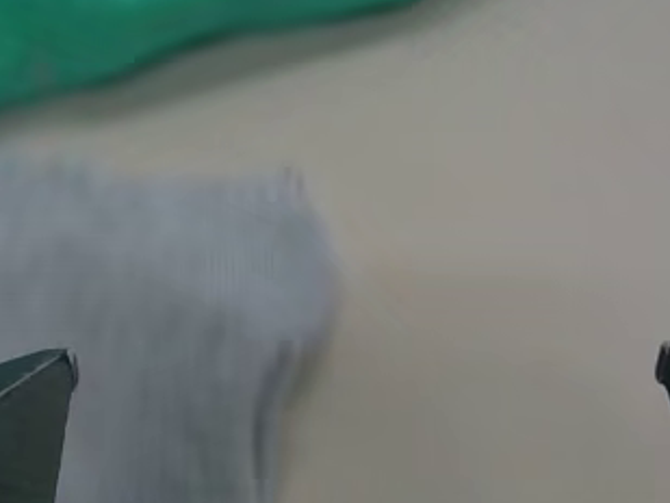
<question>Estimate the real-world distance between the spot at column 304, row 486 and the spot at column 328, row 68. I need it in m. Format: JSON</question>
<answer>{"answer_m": 0.131}</answer>
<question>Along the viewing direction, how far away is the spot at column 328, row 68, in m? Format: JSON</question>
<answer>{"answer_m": 0.246}</answer>
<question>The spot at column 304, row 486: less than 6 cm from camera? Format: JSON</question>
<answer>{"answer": false}</answer>
